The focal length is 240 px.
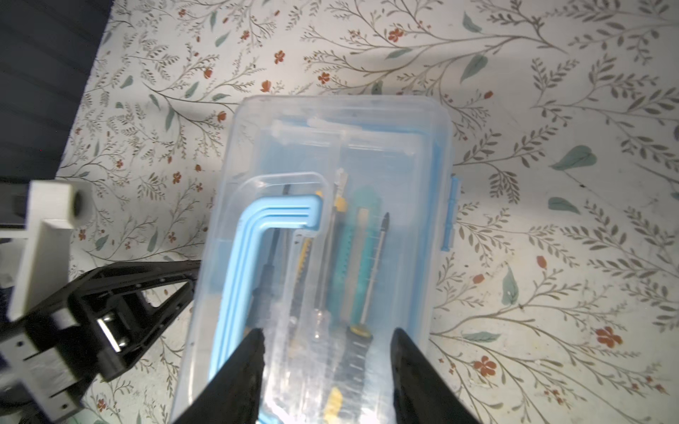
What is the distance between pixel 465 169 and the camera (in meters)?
0.229

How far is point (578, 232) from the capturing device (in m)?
0.197

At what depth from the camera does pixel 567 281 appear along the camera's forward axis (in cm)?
19.5

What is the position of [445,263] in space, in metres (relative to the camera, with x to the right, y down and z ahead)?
(0.111, 0.050, 0.224)

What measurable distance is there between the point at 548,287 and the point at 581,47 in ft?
0.659

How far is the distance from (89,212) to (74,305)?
7.0cm

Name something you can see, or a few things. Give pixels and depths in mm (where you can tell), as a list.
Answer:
- handle [263,220]: 142 mm
- teal utility knife [362,249]

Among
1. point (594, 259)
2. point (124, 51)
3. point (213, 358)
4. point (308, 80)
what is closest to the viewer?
point (213, 358)

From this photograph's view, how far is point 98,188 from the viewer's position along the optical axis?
15.51 inches

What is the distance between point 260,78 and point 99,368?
315mm

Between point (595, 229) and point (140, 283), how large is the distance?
36.7cm

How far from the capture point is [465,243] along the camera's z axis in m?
0.221

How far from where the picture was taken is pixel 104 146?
40.2 centimetres

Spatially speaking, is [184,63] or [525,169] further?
[184,63]

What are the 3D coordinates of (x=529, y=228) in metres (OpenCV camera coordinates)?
(0.177, 0.018, 0.208)

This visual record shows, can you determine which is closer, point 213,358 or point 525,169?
point 213,358

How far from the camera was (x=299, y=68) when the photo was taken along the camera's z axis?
0.302 meters

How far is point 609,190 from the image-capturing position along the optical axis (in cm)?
19.5
